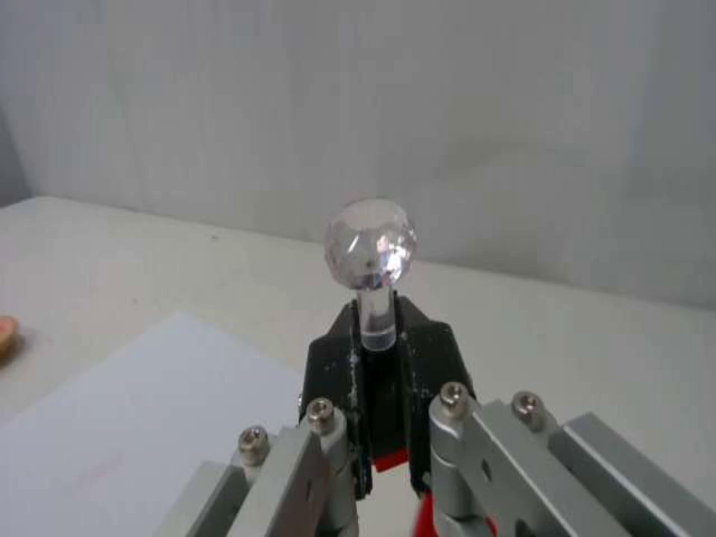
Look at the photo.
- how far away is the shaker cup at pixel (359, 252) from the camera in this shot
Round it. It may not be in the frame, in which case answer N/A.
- N/A
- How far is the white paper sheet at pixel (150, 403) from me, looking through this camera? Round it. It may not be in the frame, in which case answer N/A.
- Approximately 28 cm.
